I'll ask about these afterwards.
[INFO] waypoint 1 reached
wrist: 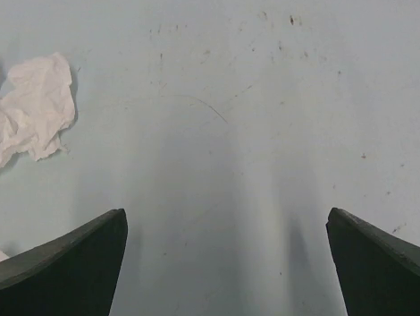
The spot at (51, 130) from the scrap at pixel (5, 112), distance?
About 0.039 m

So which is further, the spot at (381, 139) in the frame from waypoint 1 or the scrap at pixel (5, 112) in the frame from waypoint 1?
The scrap at pixel (5, 112) in the frame from waypoint 1

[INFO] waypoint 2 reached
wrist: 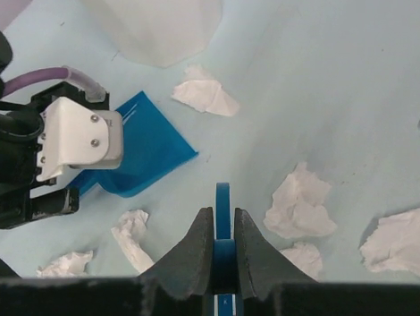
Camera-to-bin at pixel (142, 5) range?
About 0.405 m

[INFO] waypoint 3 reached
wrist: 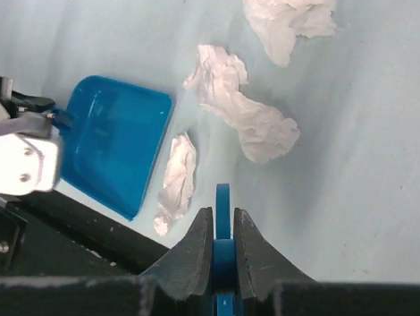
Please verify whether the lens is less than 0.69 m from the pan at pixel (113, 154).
Yes

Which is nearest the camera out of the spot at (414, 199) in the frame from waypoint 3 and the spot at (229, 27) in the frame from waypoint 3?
The spot at (414, 199) in the frame from waypoint 3

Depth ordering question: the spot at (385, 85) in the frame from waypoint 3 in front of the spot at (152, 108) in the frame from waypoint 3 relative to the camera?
Yes

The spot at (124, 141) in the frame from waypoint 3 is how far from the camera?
About 0.369 m

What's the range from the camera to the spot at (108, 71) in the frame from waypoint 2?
About 0.529 m

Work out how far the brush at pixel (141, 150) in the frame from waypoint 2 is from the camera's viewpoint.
About 0.449 m

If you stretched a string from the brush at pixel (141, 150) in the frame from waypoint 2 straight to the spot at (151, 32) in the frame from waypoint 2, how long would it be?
About 0.146 m

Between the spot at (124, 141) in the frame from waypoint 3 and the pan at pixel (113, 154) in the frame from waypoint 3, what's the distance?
About 0.020 m

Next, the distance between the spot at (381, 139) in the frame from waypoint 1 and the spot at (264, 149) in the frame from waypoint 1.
About 0.076 m

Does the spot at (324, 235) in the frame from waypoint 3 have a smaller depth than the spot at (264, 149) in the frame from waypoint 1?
No

